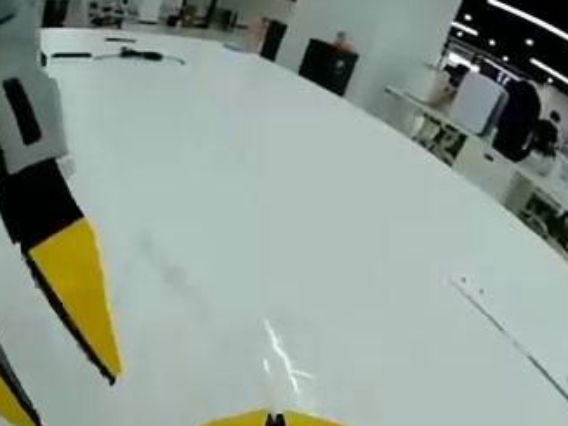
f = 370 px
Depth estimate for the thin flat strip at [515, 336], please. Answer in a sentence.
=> Seen from the camera, the thin flat strip at [515, 336] lies at a depth of 0.426 m.
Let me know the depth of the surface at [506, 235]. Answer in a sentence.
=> The distance between the camera and the surface at [506, 235] comes out to 0.764 m.
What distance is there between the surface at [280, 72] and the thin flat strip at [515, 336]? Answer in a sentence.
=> The surface at [280, 72] and the thin flat strip at [515, 336] are 1.274 m apart.
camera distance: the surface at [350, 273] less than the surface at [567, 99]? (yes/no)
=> yes
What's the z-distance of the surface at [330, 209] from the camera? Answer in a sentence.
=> The distance from the camera to the surface at [330, 209] is 0.539 m.
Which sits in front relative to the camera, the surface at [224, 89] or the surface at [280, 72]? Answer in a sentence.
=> Between the surface at [280, 72] and the surface at [224, 89], the nearer to the camera turns out to be the surface at [224, 89].
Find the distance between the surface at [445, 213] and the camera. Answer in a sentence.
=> The range from the camera to the surface at [445, 213] is 0.719 m.
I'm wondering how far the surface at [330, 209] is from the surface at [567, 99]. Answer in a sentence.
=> The distance of the surface at [567, 99] from the surface at [330, 209] is about 5.463 m.
